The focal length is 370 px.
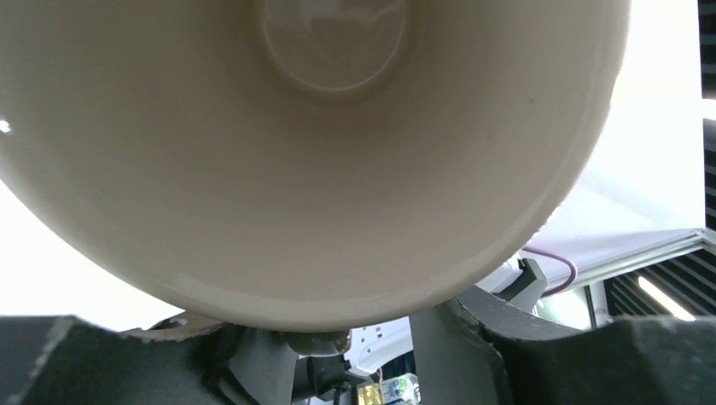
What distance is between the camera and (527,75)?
3.33 inches

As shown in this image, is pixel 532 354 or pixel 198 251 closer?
pixel 532 354

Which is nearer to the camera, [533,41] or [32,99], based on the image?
[32,99]

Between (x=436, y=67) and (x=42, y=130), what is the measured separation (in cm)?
11.1

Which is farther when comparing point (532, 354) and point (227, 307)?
point (227, 307)

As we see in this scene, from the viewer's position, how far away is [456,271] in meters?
0.07

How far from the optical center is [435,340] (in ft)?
0.30

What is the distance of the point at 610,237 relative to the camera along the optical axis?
0.89 m

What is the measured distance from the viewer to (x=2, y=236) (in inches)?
12.52

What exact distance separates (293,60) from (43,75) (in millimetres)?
101

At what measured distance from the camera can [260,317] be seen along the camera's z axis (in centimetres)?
6.6

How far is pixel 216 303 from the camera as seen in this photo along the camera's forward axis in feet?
0.21

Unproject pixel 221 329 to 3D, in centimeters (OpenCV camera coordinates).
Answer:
(-2.4, 2.3, 6.6)

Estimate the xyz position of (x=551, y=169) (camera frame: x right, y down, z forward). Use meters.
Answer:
(0.036, -0.006, 0.069)

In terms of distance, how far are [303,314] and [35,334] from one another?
40 mm

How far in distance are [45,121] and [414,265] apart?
0.07m

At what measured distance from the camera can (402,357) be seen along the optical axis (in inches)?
21.86

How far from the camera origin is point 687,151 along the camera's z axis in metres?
0.81

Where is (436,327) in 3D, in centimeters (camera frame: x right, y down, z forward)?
(2.0, 3.1, 9.2)

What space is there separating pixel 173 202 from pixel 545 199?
0.08m

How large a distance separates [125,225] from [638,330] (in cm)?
7.9

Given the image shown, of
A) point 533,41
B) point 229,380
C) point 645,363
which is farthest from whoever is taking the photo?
point 533,41

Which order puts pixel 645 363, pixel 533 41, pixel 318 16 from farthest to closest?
pixel 318 16 > pixel 533 41 > pixel 645 363
